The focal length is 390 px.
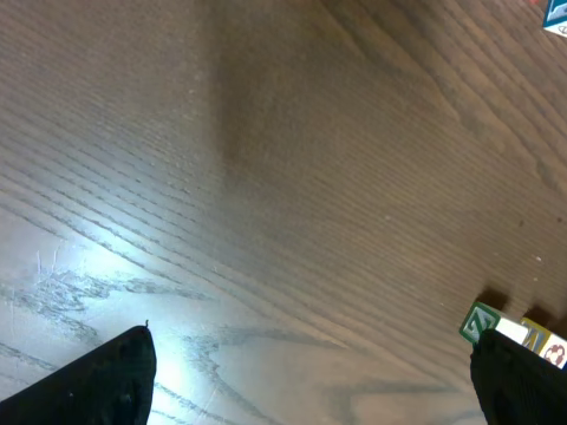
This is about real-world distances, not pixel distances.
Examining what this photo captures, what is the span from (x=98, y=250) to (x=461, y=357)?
0.277 meters

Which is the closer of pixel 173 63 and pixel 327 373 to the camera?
pixel 173 63

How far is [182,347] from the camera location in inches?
9.93

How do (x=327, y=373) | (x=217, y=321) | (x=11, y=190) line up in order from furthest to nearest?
(x=327, y=373) > (x=217, y=321) > (x=11, y=190)

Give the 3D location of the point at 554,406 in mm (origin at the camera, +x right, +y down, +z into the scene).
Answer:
(46, 33, 61)

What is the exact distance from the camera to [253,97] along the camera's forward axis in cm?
22.9

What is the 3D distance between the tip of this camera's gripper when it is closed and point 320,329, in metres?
0.182

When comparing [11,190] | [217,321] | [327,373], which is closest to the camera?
[11,190]

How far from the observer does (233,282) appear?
0.820ft

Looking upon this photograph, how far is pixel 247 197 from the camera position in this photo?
0.790 ft

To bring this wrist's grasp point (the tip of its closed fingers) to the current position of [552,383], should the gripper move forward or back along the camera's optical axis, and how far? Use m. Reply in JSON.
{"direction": "back", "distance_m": 0.032}

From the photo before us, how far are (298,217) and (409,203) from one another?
0.263 feet

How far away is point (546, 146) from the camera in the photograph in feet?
0.904

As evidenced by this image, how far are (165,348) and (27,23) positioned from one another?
0.196 m

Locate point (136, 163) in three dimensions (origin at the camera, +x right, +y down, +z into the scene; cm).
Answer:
(-8.3, -2.8, 22.5)

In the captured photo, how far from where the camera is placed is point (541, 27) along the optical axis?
0.837ft

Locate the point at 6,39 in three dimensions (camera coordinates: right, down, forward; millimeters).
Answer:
(-138, -87, 202)

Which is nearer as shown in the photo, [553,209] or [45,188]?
[45,188]

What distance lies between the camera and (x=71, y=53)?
208mm

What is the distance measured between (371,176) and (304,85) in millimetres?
73

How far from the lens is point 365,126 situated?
0.246 metres

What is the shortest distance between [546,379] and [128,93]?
8.78 inches

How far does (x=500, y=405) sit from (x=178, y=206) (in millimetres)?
195

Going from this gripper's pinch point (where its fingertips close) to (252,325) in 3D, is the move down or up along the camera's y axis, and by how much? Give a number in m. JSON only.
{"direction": "down", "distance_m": 0.041}

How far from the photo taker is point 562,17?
9.40 inches

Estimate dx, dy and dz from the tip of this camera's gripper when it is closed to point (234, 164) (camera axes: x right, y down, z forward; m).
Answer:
(-0.036, -0.063, 0.140)
